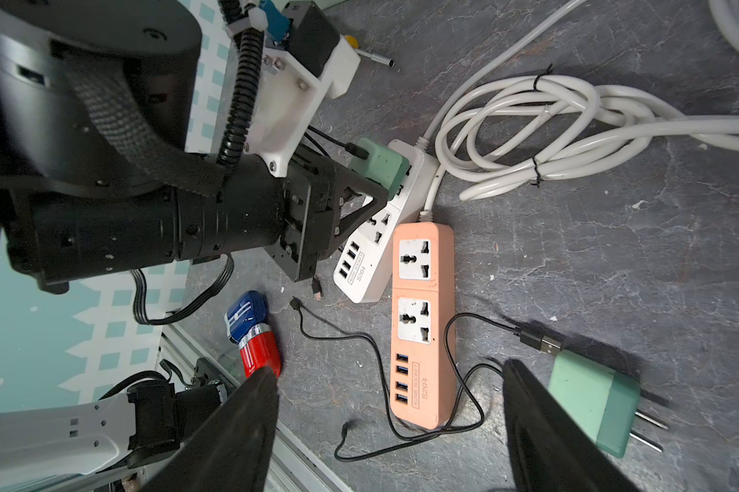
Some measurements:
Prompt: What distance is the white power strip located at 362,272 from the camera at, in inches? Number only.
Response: 12.7

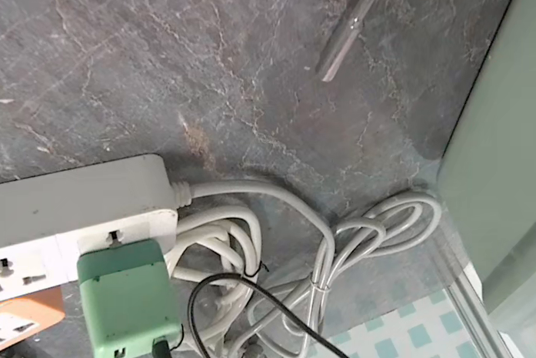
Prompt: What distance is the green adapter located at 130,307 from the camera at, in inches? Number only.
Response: 9.4

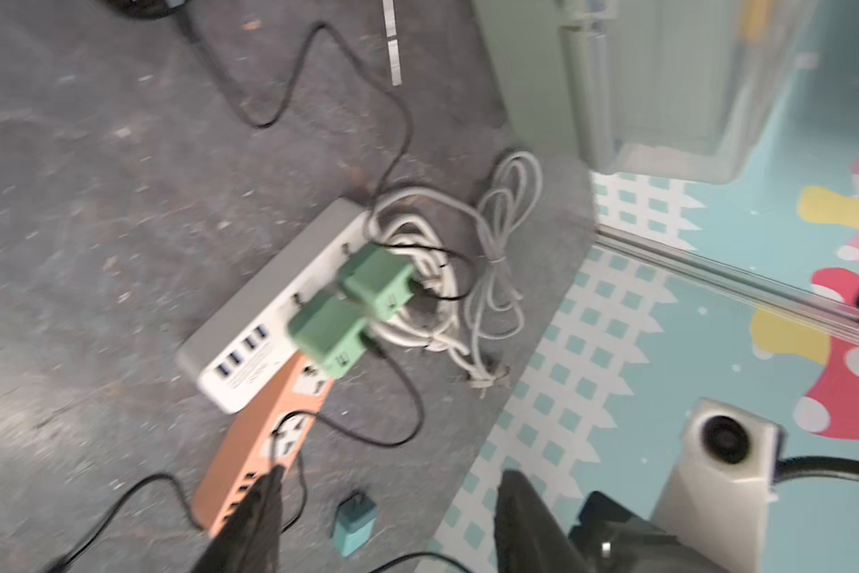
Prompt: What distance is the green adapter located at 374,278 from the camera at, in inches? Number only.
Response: 12.5

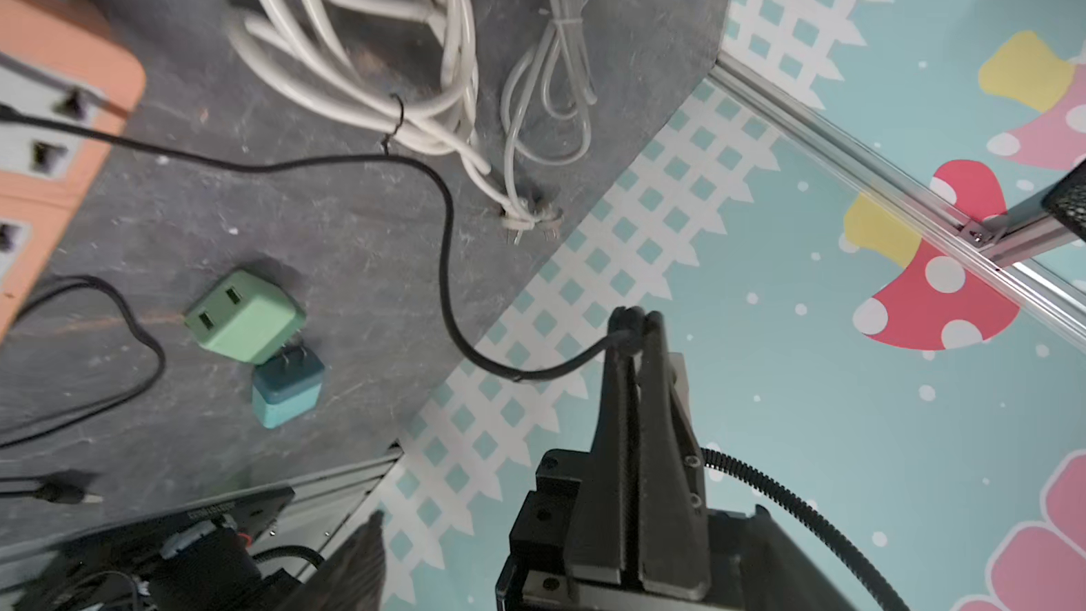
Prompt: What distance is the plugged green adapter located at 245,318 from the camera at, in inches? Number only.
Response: 10.1

